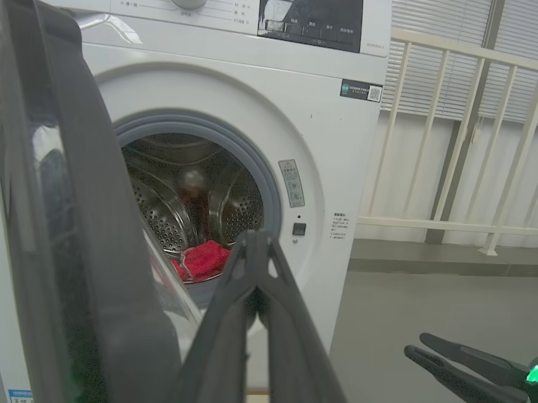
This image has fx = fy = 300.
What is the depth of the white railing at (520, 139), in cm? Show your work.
Real size ~ 89.0 cm
Edges: (502, 235), (536, 61)
Size in pixels = sqrt((536 - 502)**2 + (235 - 61)**2) = 177 px
Distance = focal length * real size / size in pixels = 300 * 89.0 / 177 = 150.8 cm
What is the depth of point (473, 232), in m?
1.769
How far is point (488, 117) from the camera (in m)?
1.487
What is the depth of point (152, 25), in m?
0.383
